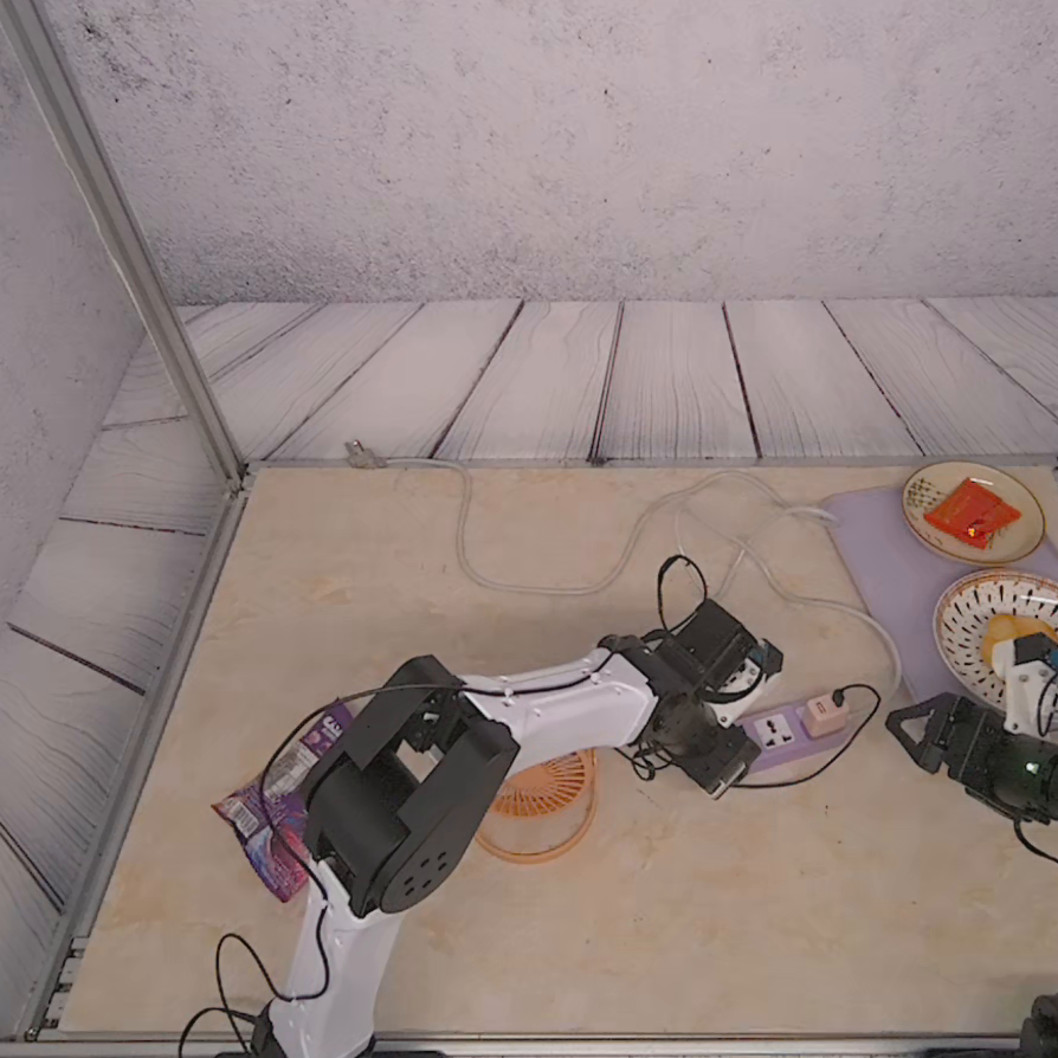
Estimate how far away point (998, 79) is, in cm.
88.7
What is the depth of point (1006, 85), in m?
0.891
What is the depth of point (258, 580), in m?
1.116
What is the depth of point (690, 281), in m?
1.053
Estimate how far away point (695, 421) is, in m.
1.217
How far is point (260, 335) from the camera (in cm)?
111.6
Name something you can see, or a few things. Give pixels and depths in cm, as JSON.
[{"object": "purple placemat", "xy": [901, 581], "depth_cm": 109.3}, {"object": "beige plate", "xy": [1012, 541], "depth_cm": 112.6}, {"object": "red packet", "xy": [974, 510], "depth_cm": 114.3}]
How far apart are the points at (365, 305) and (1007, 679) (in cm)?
81.7
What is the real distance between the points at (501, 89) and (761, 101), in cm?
26.2
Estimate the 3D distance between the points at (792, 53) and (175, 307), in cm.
75.2
